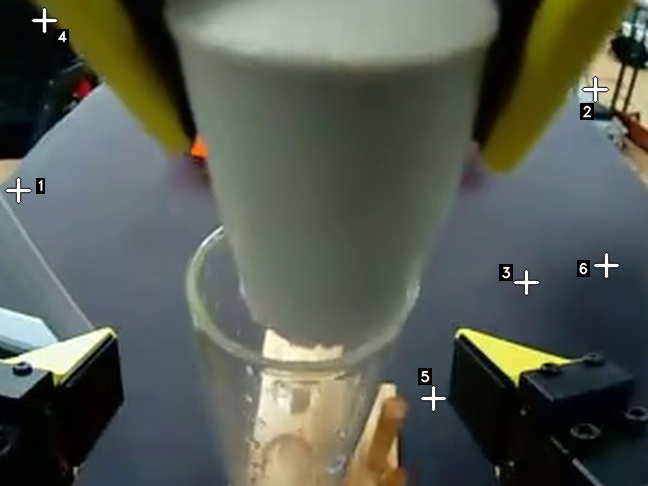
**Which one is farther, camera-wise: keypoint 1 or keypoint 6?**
Keypoint 1.

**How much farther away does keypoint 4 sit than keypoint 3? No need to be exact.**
Roughly 21 in.

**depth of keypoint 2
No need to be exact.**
Roughly 101 in.

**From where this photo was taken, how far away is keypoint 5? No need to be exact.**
Roughly 10 in.

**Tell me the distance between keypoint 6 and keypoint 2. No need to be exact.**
Roughly 116 in.

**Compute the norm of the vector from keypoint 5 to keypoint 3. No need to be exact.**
Roughly 5 in.

